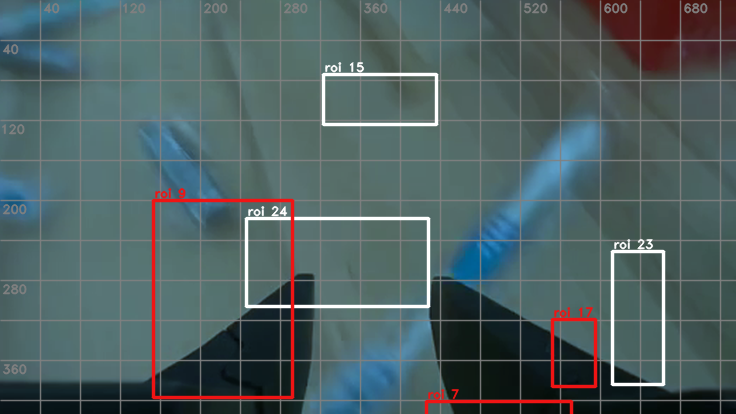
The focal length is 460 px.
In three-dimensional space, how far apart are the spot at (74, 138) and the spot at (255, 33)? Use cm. 11.8 centimeters
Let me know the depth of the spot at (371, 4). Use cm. 26.5 centimeters
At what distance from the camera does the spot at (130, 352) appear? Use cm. 17.0 centimeters
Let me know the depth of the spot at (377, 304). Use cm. 16.8 centimeters
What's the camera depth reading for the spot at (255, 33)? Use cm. 26.7 centimeters
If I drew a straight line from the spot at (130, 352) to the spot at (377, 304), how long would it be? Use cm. 9.8 centimeters
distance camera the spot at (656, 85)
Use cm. 20.5 centimeters
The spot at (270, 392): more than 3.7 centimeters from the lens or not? yes
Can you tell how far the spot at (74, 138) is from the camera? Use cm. 24.0 centimeters
